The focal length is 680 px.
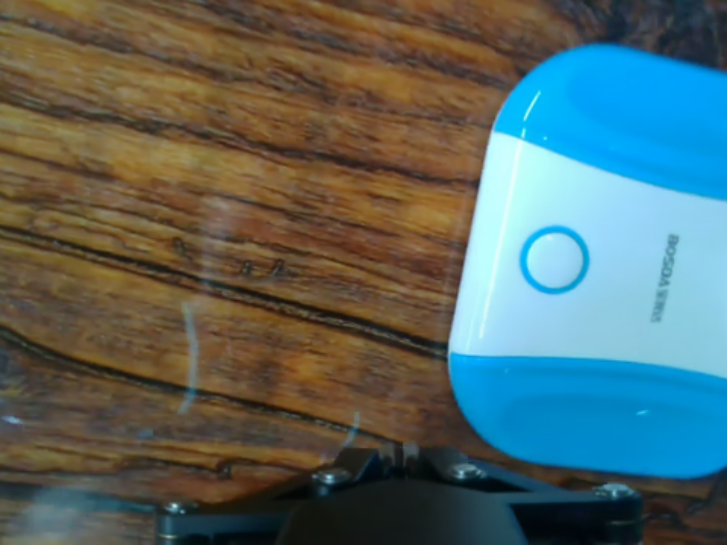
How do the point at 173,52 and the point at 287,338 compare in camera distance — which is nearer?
the point at 173,52

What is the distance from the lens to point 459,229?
28.0 cm

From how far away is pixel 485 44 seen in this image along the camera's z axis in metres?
0.271

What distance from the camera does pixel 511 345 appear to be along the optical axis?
0.263m

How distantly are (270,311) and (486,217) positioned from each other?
9.4cm

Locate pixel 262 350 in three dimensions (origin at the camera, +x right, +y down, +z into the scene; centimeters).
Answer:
(-4.0, 3.1, 27.9)

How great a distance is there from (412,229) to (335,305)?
44mm

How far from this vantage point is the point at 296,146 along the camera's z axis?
0.270 metres

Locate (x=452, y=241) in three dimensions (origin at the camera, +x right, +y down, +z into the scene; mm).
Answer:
(37, -13, 281)

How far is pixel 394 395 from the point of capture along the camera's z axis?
0.940 feet

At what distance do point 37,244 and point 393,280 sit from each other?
0.134 metres

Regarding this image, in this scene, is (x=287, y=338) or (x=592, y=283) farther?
(x=287, y=338)

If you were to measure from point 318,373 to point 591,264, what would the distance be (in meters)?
0.118

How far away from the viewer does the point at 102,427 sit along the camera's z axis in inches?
10.82

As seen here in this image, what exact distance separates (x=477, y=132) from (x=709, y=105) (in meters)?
0.092

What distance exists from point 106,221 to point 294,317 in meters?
0.079

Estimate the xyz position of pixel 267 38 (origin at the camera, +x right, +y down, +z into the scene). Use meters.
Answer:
(-0.036, -0.089, 0.263)

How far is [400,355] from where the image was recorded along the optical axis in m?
0.285

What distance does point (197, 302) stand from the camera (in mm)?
273

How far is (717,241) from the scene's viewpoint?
260mm
